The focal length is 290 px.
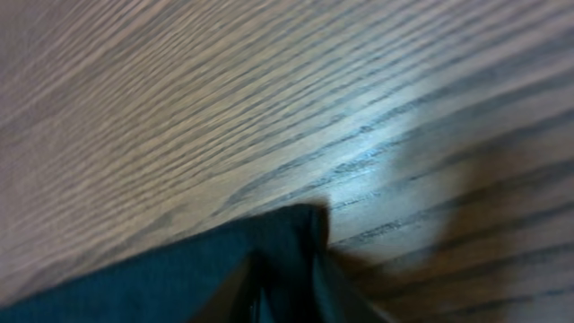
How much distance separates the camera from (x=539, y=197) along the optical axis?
0.255ft

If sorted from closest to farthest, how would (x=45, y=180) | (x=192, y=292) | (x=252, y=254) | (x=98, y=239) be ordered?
(x=252, y=254)
(x=192, y=292)
(x=98, y=239)
(x=45, y=180)

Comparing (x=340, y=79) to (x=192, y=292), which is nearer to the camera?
(x=340, y=79)

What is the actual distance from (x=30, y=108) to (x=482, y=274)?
0.243 m

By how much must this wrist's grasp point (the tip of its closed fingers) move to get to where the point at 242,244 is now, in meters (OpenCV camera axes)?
(-0.016, -0.002, 0.019)

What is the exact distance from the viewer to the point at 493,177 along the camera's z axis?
82 millimetres

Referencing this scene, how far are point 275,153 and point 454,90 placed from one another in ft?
0.203

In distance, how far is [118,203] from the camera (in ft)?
0.475

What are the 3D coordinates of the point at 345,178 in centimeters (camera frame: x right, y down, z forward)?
(2.1, 0.6, 9.9)

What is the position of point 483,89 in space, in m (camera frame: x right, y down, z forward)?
(0.058, -0.020, 0.083)

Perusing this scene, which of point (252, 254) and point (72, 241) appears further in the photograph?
point (72, 241)

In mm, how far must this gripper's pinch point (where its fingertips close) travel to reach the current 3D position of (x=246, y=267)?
16

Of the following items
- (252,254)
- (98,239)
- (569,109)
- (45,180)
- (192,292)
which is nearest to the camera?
(569,109)

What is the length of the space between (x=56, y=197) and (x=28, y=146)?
0.141 ft

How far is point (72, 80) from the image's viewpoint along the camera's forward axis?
0.162 m

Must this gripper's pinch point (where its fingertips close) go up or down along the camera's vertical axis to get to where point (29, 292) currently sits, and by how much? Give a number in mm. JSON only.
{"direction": "down", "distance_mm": 46}

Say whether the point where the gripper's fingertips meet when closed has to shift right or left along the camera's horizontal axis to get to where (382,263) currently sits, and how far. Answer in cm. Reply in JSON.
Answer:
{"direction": "right", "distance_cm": 3.2}

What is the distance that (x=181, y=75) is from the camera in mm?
129

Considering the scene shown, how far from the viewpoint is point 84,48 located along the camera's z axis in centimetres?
15.7

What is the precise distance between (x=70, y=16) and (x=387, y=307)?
0.697 feet

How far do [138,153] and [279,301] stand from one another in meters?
0.094

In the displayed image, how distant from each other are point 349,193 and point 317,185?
0.012 m

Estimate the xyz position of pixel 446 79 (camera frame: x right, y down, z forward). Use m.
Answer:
(0.049, -0.024, 0.087)

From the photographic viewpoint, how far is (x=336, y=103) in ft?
0.330

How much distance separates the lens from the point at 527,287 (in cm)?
7.9

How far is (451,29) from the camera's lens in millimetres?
87

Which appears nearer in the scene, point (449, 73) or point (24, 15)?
point (449, 73)
